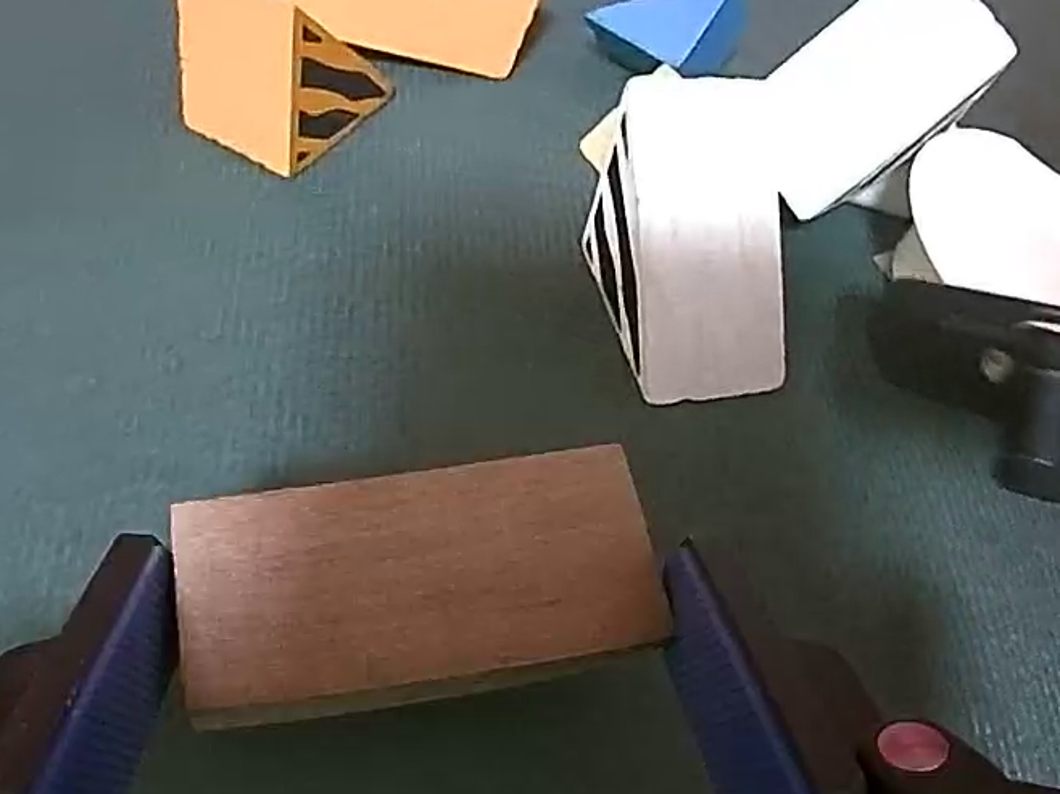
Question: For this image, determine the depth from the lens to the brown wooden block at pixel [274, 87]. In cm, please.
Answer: Approx. 18.9 cm

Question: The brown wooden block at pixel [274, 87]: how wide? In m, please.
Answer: Approx. 0.042 m

